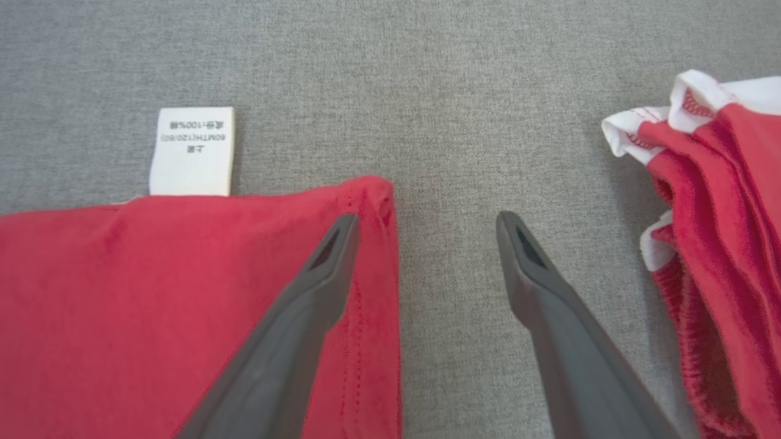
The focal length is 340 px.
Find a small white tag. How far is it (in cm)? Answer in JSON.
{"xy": [191, 168], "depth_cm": 11.9}
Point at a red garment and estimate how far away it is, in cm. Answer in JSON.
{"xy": [138, 284], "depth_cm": 11.1}
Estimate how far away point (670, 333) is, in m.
0.127
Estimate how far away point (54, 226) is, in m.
0.113
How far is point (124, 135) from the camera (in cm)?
12.1
